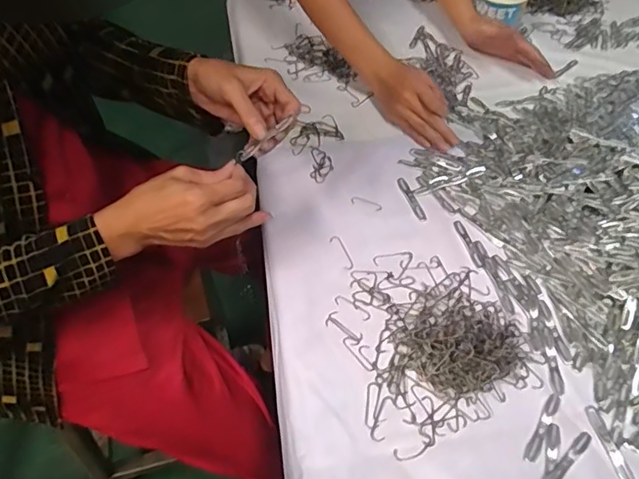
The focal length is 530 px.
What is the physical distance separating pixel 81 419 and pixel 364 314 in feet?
1.209

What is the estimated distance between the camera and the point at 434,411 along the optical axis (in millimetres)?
476

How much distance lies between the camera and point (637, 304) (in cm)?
52.1

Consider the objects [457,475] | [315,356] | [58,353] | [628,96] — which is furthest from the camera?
[628,96]

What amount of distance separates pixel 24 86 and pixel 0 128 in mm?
56

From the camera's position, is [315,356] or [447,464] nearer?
[447,464]

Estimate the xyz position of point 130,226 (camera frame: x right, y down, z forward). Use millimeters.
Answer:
(-169, -12, 474)

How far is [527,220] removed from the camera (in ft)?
1.968

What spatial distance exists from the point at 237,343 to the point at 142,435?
0.684 m

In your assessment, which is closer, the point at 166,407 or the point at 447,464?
the point at 447,464

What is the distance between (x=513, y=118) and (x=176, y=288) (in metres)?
0.509

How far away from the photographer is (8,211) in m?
0.510

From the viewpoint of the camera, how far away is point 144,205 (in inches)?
18.53

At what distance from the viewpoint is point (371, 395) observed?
485mm

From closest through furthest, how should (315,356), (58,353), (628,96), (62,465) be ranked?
1. (315,356)
2. (58,353)
3. (628,96)
4. (62,465)

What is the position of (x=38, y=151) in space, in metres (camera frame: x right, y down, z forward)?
(-0.273, -0.086, 0.516)

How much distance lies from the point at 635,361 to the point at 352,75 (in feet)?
1.754

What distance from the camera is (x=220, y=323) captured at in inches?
52.21

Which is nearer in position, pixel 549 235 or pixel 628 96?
pixel 549 235

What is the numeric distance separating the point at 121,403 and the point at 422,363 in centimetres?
35.6

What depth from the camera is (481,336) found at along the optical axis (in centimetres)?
49.6

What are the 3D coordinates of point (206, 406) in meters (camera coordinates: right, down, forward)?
(-0.134, 0.199, 0.637)

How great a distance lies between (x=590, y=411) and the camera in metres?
0.480
